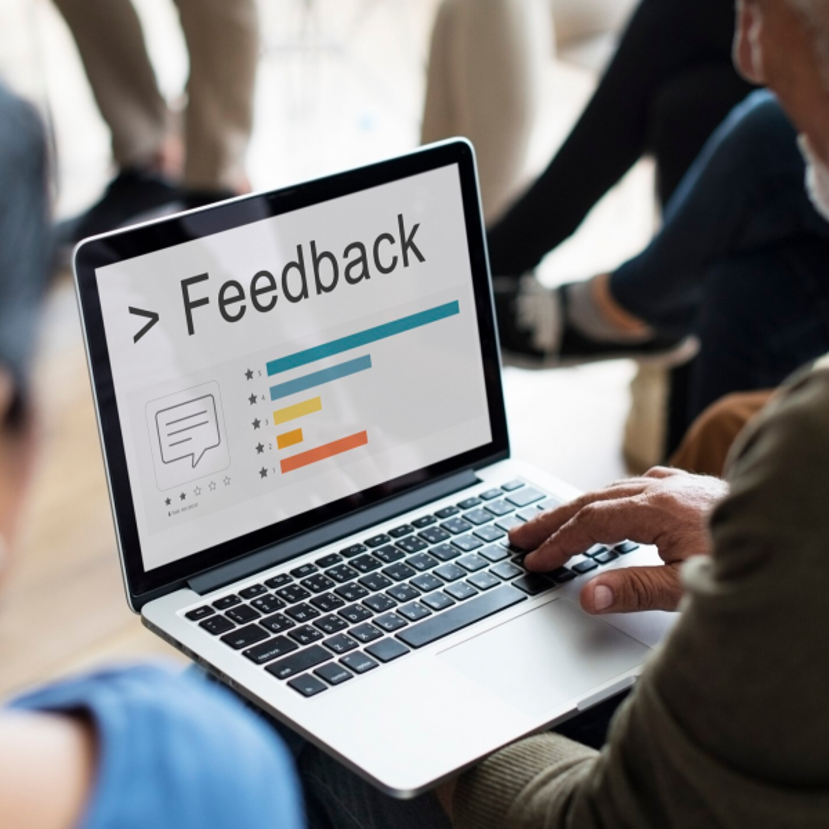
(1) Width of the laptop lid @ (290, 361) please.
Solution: about 26.5 cm
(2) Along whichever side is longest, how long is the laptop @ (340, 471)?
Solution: about 35.1 cm
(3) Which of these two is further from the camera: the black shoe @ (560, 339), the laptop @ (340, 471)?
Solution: the black shoe
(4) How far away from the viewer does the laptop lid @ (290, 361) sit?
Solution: about 103.7 cm
